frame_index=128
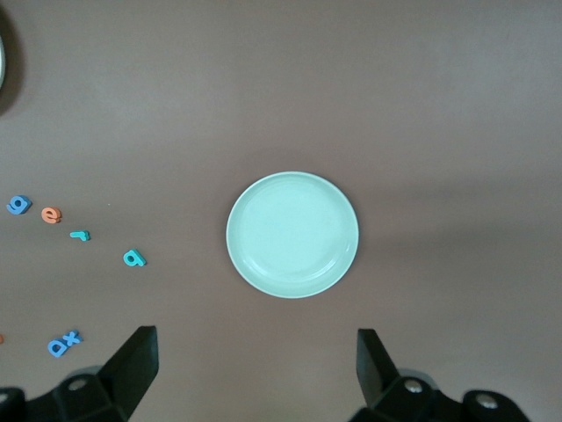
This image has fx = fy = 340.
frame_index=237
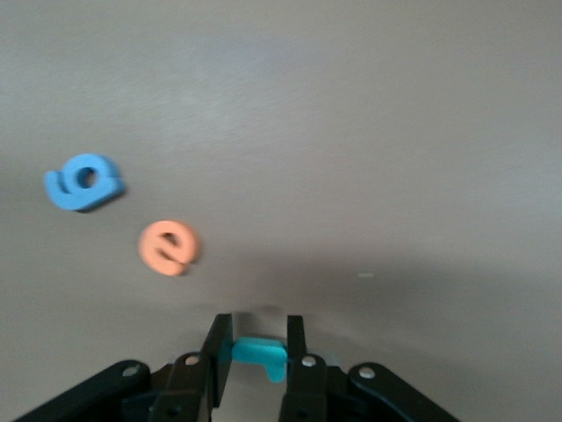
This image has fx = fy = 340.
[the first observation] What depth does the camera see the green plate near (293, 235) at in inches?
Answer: 20.9 in
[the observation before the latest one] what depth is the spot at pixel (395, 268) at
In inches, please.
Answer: 21.3 in
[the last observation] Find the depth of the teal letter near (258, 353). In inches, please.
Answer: 5.9 in
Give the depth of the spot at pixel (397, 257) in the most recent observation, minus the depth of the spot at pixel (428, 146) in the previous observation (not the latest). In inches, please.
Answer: -12.9 in
